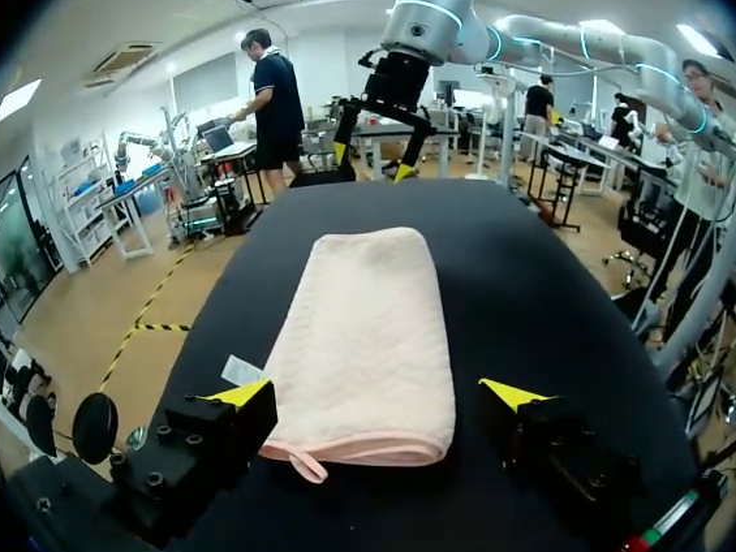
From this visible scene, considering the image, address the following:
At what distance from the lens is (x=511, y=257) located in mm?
437

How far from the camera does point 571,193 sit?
1.714 m

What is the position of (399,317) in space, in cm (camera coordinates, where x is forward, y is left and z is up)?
(32.1, -3.7, -4.8)

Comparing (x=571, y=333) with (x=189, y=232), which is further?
(x=189, y=232)

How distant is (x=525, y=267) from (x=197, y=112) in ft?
15.830

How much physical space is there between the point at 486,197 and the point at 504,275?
342 mm

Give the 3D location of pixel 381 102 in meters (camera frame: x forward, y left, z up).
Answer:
(0.331, -0.017, 0.243)

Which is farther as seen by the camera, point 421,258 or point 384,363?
point 421,258

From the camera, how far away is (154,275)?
69.29 inches

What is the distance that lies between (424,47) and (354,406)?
418mm

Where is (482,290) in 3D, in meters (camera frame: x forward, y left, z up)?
(0.375, -0.165, -0.021)

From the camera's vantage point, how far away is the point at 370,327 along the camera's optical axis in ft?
1.038

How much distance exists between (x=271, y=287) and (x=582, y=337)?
0.461 m

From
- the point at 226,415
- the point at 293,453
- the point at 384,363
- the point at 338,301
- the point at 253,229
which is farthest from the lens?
the point at 253,229

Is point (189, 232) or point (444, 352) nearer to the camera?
point (444, 352)

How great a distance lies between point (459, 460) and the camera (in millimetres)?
197

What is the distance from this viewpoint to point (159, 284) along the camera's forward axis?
165.5 cm

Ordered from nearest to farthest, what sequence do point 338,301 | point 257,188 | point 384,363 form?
point 384,363
point 338,301
point 257,188

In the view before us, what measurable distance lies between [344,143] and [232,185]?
2235 mm

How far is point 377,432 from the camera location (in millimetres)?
192

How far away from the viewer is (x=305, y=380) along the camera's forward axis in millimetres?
269

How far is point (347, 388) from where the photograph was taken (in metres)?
0.249

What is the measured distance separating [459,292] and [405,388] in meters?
0.186
